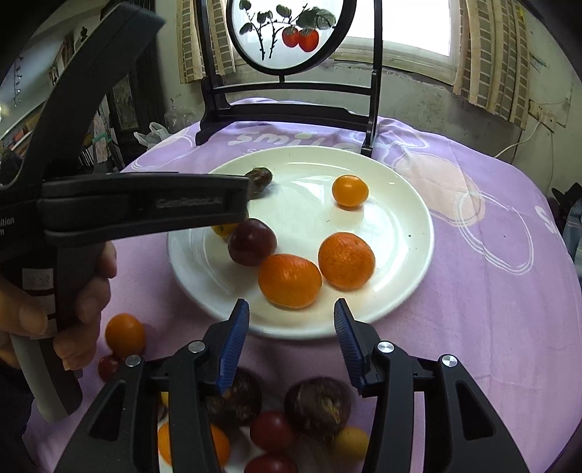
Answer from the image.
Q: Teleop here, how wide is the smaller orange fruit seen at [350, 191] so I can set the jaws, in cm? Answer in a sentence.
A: The width across the smaller orange fruit seen at [350, 191] works out to 3.7 cm.
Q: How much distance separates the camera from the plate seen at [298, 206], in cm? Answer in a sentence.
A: Judging by eye, the plate seen at [298, 206] is 24.2 cm from the camera.
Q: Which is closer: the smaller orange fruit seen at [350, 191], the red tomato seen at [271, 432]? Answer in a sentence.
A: From the camera's viewpoint, the closer of the smaller orange fruit seen at [350, 191] and the red tomato seen at [271, 432] is the red tomato.
